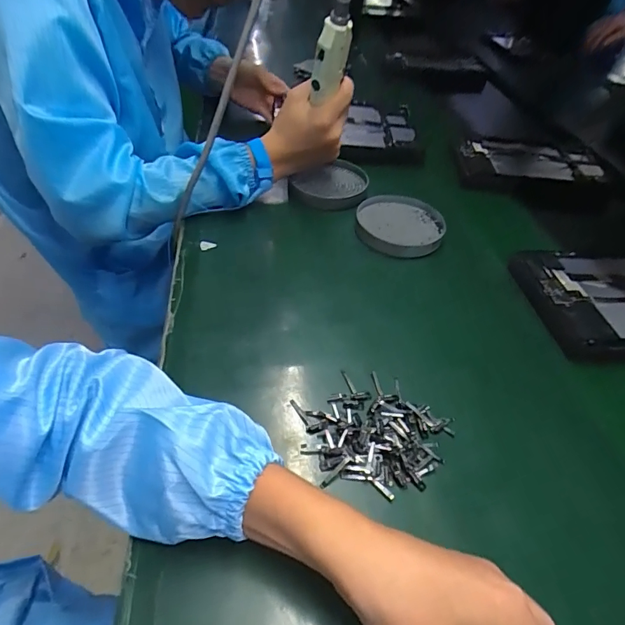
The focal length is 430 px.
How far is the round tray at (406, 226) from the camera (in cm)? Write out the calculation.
Edges: (355, 226), (446, 226)
Real size ≈ 12.1 cm
Apparent size = 446 − 355 = 91 px
Distance = focal length × real size ÷ apparent size = 430 × 12.1 ÷ 91 = 57.2 cm
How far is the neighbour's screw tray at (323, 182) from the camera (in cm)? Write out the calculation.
Edges: (298, 199), (367, 175)
Real size ≈ 10.7 cm
Apparent size = √((367 − 298)² + (199 − 175)²) = 73 px
Distance = focal length × real size ÷ apparent size = 430 × 10.7 ÷ 73 = 63.0 cm
